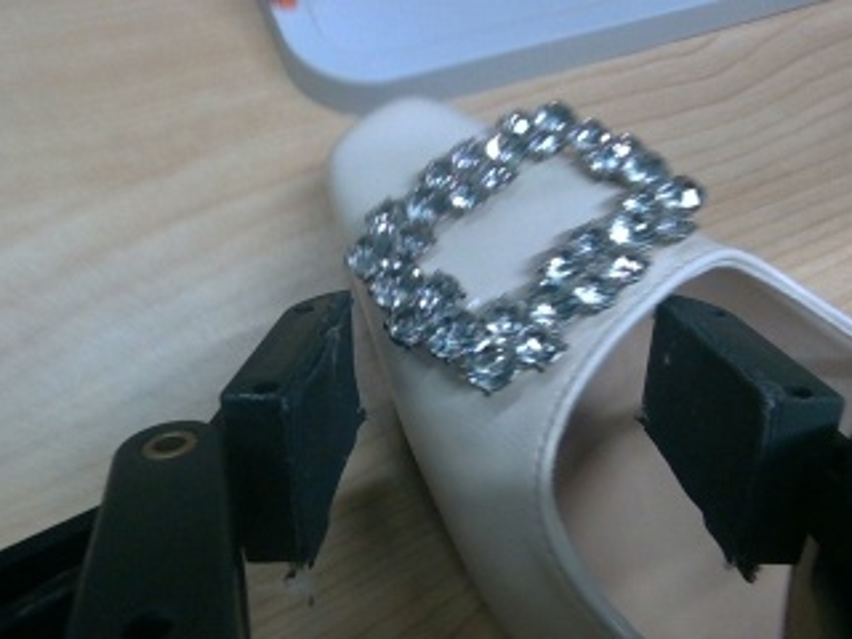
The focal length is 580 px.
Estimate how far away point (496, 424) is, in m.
0.10
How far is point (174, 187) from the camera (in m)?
0.14
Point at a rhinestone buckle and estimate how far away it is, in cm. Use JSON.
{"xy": [493, 339], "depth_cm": 9.4}
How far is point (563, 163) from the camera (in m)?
0.11
